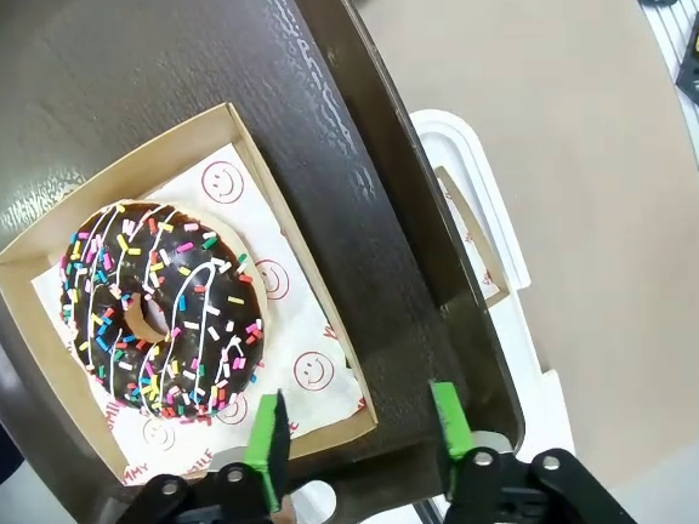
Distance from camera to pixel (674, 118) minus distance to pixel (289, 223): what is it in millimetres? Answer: 201 mm.
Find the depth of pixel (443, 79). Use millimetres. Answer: 364 mm.
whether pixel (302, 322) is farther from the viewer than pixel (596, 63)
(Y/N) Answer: N.
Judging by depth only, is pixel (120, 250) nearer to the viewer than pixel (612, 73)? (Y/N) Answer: Y.
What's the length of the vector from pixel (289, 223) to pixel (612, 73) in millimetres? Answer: 383 mm.
